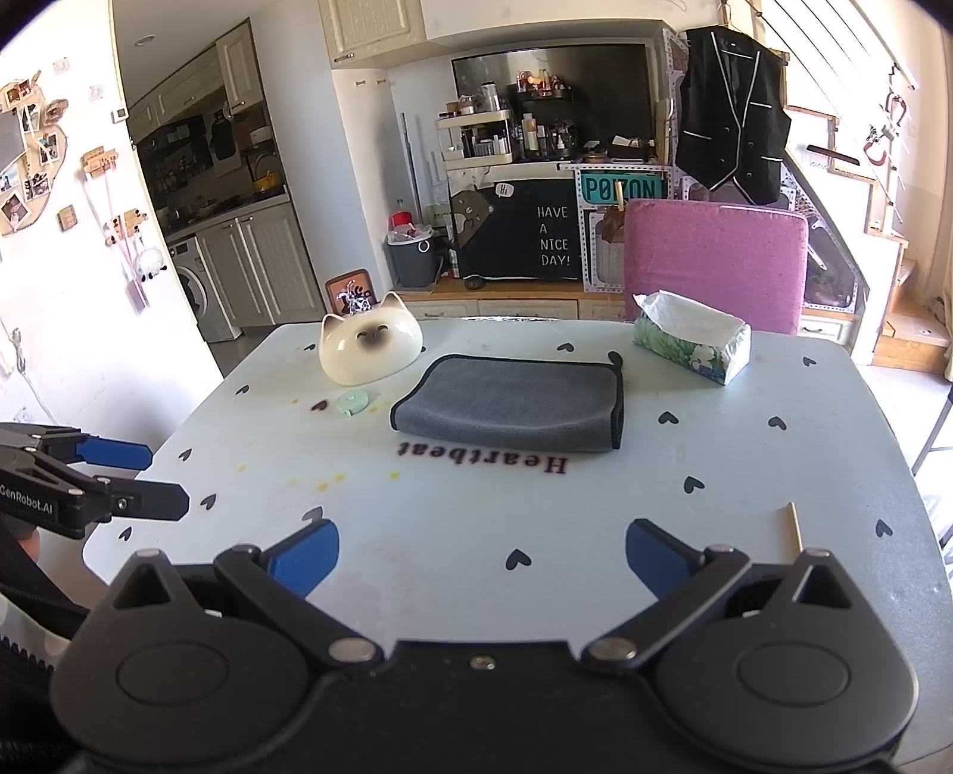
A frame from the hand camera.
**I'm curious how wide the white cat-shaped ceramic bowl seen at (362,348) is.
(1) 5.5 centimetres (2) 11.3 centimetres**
2

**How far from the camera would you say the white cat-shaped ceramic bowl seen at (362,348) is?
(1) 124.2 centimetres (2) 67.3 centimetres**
2

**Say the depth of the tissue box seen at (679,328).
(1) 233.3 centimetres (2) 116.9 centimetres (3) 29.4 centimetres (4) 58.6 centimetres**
4

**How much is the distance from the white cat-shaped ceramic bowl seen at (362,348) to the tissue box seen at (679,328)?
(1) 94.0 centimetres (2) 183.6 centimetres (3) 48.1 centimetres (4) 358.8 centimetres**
3

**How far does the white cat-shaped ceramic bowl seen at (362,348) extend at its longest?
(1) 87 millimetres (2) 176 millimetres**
2

